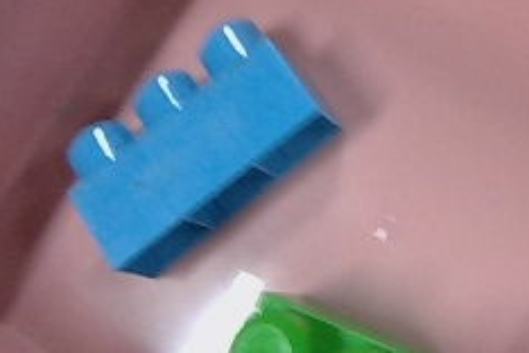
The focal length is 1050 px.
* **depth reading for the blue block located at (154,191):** 39 cm.
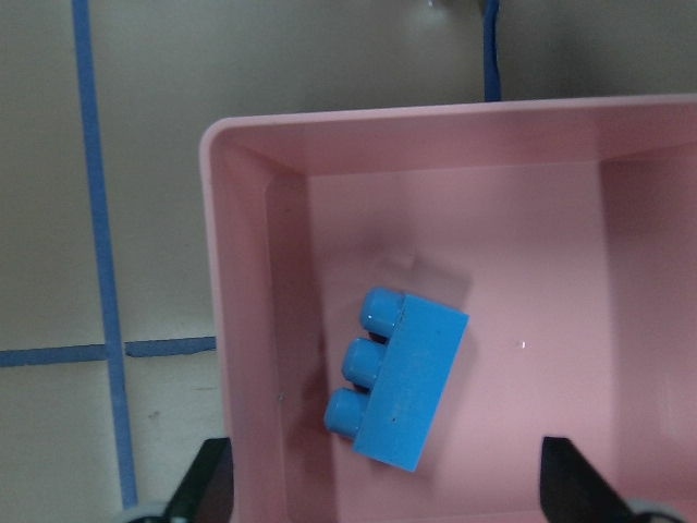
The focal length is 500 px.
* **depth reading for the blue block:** 28 cm.
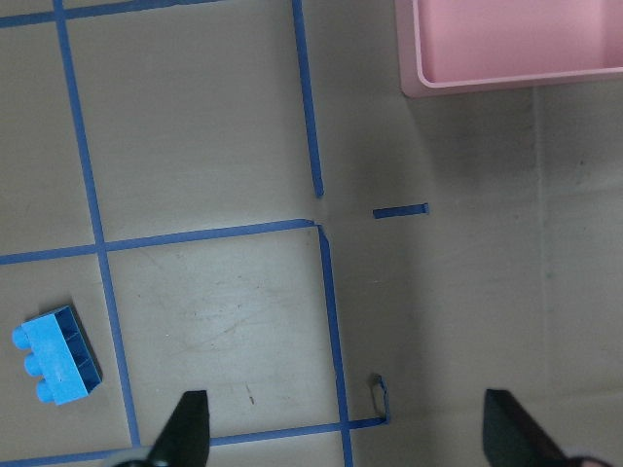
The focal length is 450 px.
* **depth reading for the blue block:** 47 cm.
